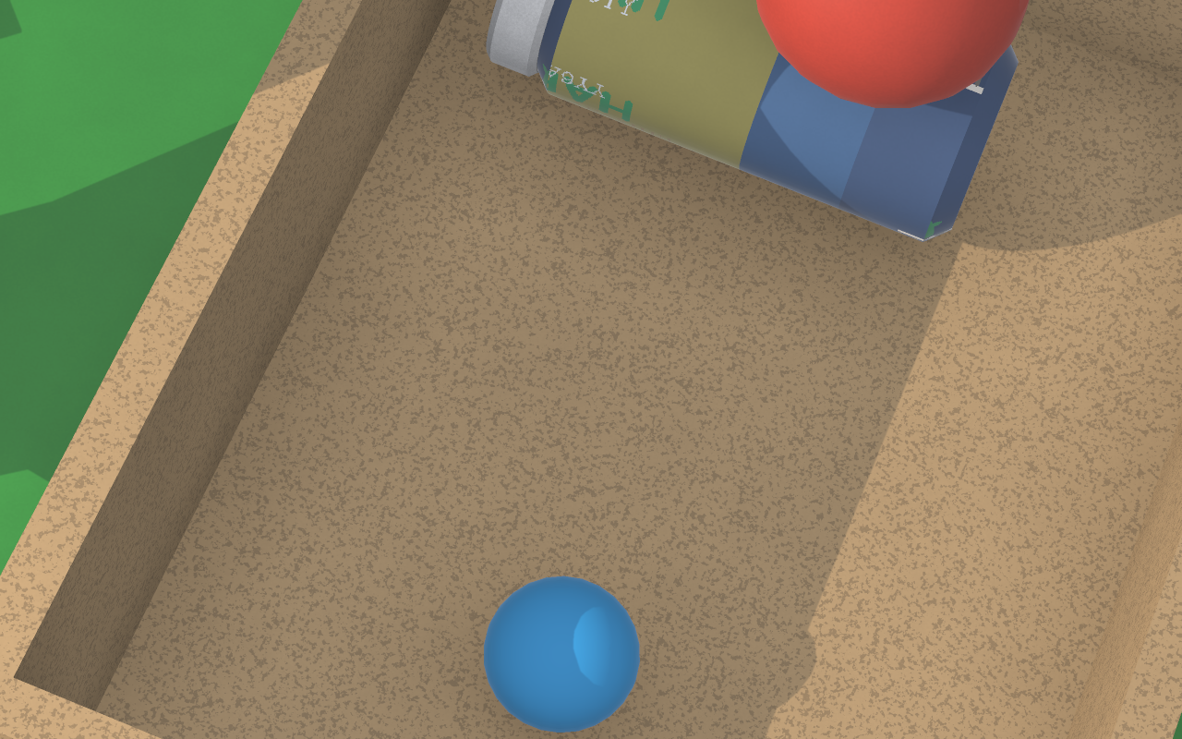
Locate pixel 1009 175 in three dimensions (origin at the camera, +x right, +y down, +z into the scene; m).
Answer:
(0.119, -0.055, 1.108)

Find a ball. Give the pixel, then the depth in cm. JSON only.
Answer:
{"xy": [561, 654], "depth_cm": 97.8}

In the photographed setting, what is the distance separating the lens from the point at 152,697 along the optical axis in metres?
1.000

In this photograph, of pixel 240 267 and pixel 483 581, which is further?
pixel 483 581

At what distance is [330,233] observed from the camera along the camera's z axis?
1064 millimetres

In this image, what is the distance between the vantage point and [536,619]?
982 millimetres

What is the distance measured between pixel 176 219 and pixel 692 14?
0.152 m

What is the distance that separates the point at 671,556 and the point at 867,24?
15.4cm

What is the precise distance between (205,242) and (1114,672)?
0.805ft

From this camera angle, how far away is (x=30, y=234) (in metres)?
1.064

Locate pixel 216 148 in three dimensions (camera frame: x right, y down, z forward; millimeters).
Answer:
(-104, -61, 1084)

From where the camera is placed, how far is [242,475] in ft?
3.390

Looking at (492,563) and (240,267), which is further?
(492,563)

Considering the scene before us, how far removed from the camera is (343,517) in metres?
1.031

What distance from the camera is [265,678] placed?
1006mm

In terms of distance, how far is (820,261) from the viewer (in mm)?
1087

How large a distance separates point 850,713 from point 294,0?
0.262m

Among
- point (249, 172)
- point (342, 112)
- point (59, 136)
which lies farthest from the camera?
point (59, 136)
